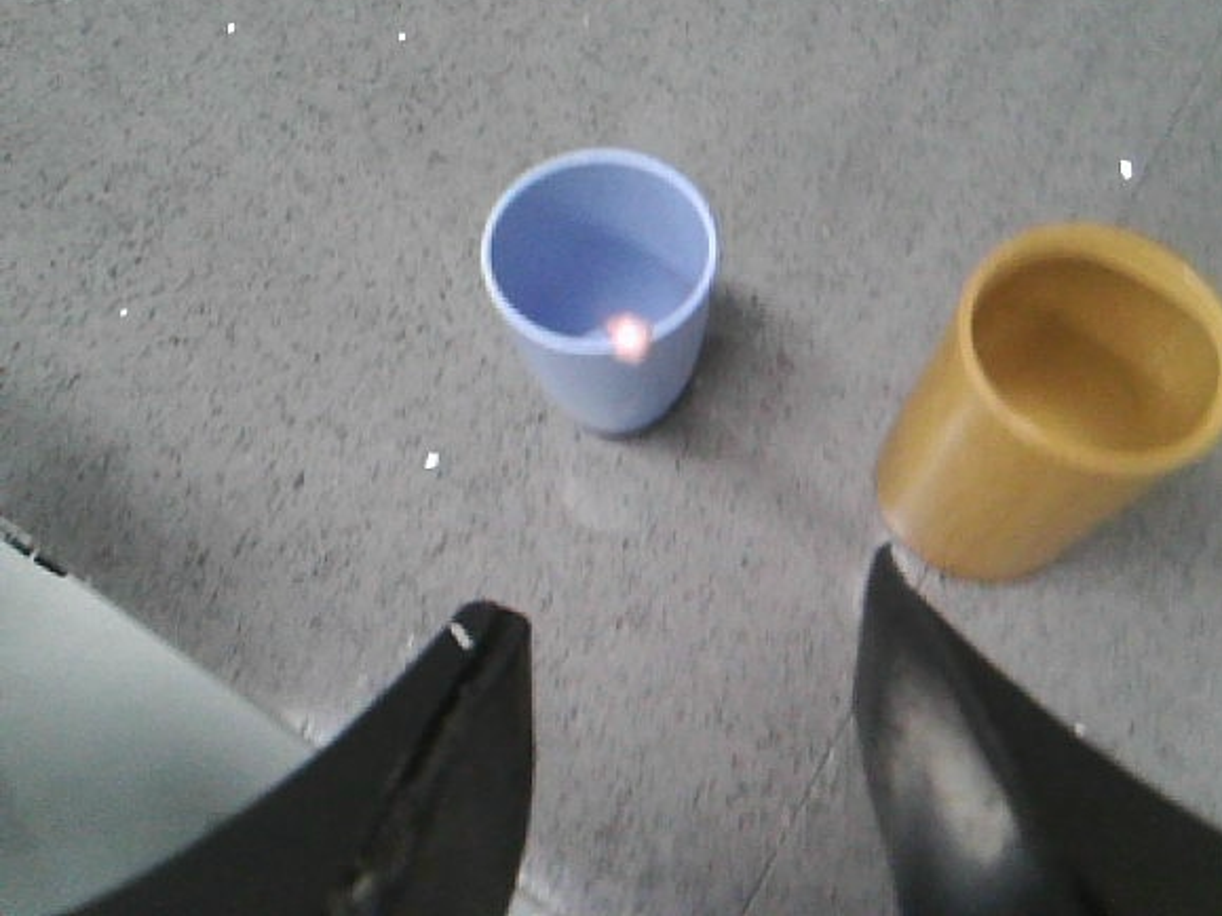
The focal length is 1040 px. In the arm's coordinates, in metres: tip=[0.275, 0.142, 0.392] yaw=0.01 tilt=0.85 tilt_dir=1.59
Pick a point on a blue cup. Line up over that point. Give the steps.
Blue cup: pixel (602, 235)
Going straight down, the gripper lands at: (704, 856)
Gap right in the picture ~ -0.032 m
Gap up in the picture ~ 0.205 m
Picture right, in the arm's axes = (cos(yaw), sin(yaw)) = (cos(0.01), sin(0.01)) = (1.000, 0.010)
Picture up, in the arm's axes = (-sin(yaw), cos(yaw)) = (-0.010, 1.000)
Move = gap right * picture right + gap up * picture up = -0.032 * (1.000, 0.010) + 0.205 * (-0.010, 1.000) = (-0.034, 0.205) m
Goal = tip + move = (0.275, 0.142) + (-0.034, 0.205) = (0.241, 0.347) m
Length of the move = sqrt((-0.034)**2 + 0.205**2) = 0.208 m
Lined up before the move (within 0.02 m)? 0.208 >= 0.02, so no
